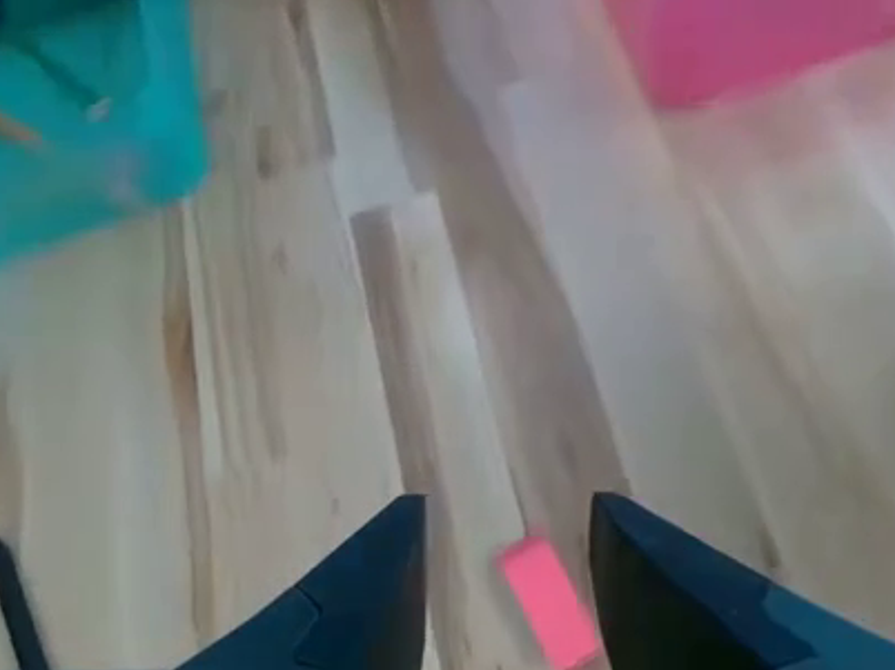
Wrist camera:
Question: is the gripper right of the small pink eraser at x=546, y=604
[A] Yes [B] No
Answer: [B] No

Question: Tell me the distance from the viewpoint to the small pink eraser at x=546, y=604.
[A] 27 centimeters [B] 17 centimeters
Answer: [A] 27 centimeters

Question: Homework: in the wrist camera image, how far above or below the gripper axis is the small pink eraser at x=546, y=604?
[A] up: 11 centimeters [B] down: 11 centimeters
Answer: [B] down: 11 centimeters

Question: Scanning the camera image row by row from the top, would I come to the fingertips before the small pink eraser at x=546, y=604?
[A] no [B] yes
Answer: [B] yes

